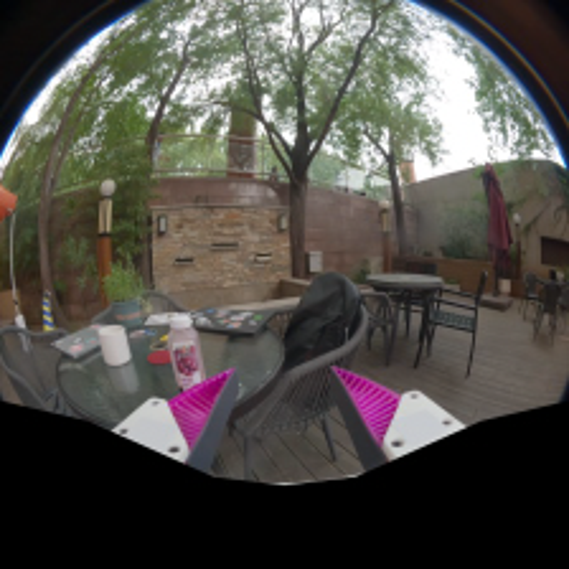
- Measured from the camera, is the pink label at <184, 354> farther than the point at <295, 257>?
- no
- Depth to the black bag at <323, 311>, please. Answer in a sentence.
- The black bag at <323, 311> sits 0.829 metres from the camera.
- From the camera, how far is the brick wall at <224, 247>? Answer in a sentence.
- Seen from the camera, the brick wall at <224, 247> lies at a depth of 3.590 metres.
- From the brick wall at <224, 247>, how far is the pink label at <184, 354>? Answer in a sentence.
- Between the brick wall at <224, 247> and the pink label at <184, 354>, the distance is 3.421 metres.
